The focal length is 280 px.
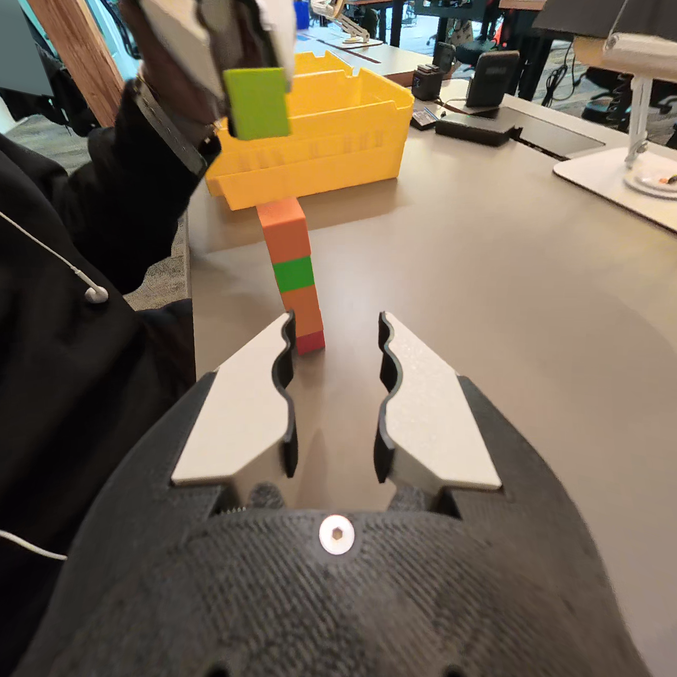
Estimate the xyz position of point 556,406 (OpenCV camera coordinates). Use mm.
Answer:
(163, 51, 212)

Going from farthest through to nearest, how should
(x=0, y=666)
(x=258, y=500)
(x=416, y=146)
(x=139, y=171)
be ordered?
(x=416, y=146) > (x=139, y=171) > (x=0, y=666) > (x=258, y=500)

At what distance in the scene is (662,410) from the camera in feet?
0.674

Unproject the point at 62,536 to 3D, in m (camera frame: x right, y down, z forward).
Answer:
(-0.178, 0.127, 0.183)

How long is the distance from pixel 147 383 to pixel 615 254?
505mm

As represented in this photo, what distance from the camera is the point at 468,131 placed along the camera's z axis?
52.0 centimetres

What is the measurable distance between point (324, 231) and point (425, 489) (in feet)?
1.173

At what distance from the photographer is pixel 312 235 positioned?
1.215ft

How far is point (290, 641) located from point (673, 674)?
0.714 ft

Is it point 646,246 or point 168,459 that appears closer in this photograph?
point 168,459

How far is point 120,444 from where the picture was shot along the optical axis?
8.78 inches

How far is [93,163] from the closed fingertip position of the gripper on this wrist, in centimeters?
31.3

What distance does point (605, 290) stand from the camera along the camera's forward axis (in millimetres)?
281

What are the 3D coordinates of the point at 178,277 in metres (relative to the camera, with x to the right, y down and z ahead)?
(-0.818, -0.312, 1.449)

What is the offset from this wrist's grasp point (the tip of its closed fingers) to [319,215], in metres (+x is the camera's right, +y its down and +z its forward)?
(-0.026, -0.159, 0.246)

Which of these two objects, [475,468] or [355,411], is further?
[355,411]

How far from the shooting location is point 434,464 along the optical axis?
65mm

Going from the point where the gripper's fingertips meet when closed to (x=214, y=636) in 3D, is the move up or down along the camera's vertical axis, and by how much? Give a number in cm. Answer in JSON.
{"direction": "down", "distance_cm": 5.6}

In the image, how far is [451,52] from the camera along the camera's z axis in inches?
25.35

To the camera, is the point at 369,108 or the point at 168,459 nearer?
the point at 168,459

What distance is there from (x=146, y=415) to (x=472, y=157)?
0.597 m

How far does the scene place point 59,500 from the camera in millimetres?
185

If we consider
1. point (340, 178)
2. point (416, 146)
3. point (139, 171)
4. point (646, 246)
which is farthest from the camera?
point (416, 146)

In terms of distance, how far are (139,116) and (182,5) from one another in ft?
0.521

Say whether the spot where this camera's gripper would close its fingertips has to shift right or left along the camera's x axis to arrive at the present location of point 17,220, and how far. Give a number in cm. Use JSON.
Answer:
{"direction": "left", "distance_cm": 25.1}

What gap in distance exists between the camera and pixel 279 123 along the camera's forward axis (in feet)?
0.459

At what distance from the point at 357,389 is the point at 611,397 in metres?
0.191
